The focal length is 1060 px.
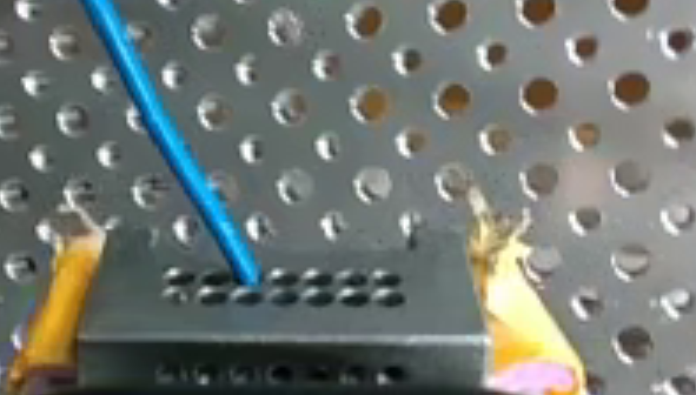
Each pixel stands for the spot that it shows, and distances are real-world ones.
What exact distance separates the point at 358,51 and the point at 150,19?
0.06 m

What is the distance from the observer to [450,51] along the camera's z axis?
0.26 metres

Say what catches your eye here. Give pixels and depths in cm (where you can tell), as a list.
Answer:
- blue cable (118, 26)
- dark connector (284, 326): 10.6 cm

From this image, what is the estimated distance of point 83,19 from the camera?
11.05 inches

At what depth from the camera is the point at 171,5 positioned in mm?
275

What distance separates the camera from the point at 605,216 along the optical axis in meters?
0.26

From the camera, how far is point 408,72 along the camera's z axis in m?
0.26

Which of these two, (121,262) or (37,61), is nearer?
(121,262)

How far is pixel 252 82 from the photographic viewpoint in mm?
269

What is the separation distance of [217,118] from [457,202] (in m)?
0.07

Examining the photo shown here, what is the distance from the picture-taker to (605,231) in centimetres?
25.8

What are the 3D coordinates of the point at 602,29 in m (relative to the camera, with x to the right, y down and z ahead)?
(0.059, -0.039, 0.252)

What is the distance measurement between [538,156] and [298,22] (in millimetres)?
68

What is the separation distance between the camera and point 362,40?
0.861 feet

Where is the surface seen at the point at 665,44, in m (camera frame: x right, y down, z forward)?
(0.072, -0.035, 0.250)

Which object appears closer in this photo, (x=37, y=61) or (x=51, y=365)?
(x=51, y=365)
